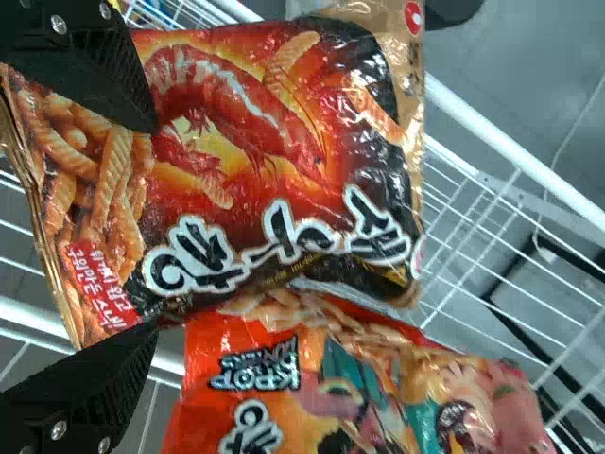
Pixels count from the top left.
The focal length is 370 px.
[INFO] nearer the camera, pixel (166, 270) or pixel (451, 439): Pixel (166, 270)
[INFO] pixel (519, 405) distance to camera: 26.5 cm
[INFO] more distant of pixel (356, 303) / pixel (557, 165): Pixel (557, 165)
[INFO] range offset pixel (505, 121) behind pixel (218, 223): 98.7 cm
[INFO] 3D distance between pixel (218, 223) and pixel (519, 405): 25.7 cm
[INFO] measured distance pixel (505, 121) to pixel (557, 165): 27.4 cm
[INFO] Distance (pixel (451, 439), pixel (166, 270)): 22.2 cm
